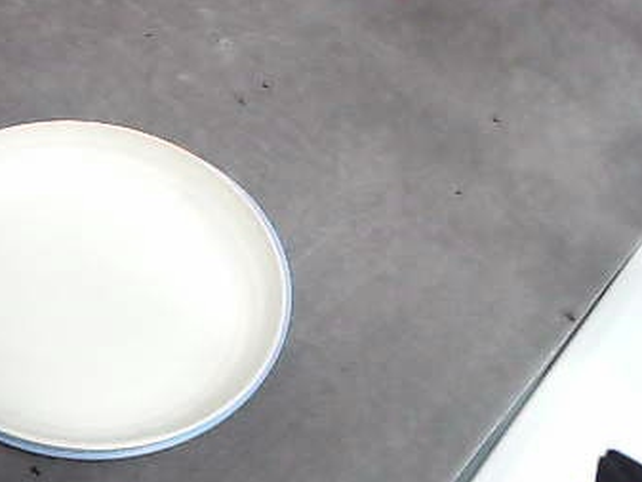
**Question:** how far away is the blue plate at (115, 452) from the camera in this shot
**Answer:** 0.407 m

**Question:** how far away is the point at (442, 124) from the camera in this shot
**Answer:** 0.608 m

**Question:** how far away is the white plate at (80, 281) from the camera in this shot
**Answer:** 0.463 m

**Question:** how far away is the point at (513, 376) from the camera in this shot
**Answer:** 0.499 m

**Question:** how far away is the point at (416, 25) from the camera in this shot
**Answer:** 0.666 m

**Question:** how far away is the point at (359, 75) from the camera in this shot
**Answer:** 0.618 m

